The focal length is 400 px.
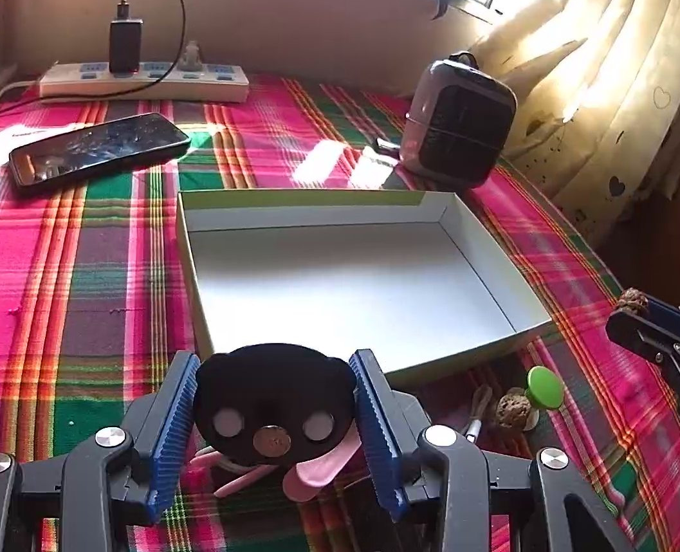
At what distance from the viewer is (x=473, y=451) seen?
7.6 centimetres

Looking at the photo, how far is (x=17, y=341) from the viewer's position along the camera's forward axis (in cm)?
16.1

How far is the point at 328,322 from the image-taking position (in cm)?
24.6

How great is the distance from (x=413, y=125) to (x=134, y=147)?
0.280 meters

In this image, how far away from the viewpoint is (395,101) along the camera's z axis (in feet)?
2.049

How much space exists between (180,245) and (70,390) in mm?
111

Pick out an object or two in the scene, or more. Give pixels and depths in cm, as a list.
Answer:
- counter [16,271]: 18.8 cm

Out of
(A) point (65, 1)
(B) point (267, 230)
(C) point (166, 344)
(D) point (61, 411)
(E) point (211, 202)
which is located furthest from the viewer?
(A) point (65, 1)

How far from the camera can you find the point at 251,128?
0.398 metres

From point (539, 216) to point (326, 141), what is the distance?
0.304 metres

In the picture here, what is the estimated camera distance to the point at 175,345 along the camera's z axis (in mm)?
200

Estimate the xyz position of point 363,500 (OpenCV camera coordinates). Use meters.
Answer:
(0.014, 0.101, 0.159)

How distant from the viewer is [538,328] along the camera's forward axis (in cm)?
26.0

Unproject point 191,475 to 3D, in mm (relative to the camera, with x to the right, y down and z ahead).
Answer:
(-65, 94, 158)

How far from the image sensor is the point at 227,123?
0.395 metres

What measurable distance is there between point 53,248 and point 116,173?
96 millimetres

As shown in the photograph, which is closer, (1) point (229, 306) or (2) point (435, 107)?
(1) point (229, 306)

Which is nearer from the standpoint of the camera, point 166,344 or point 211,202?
point 166,344
